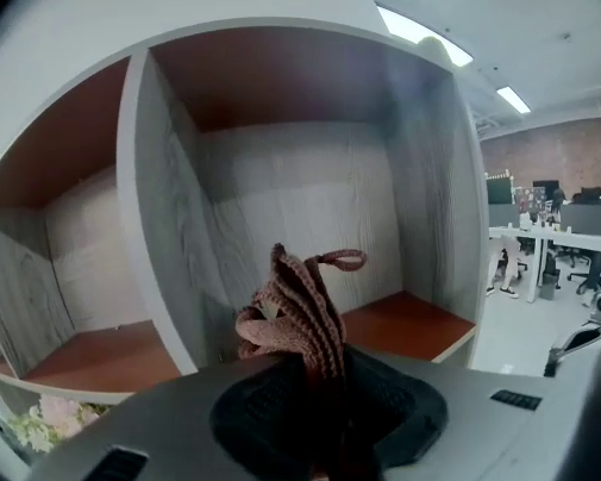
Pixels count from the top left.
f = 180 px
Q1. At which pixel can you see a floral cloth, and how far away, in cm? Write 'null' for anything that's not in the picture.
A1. null

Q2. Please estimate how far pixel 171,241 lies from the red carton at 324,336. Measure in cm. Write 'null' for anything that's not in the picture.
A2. null

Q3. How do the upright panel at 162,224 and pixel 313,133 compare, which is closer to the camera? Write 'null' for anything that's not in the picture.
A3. upright panel at 162,224

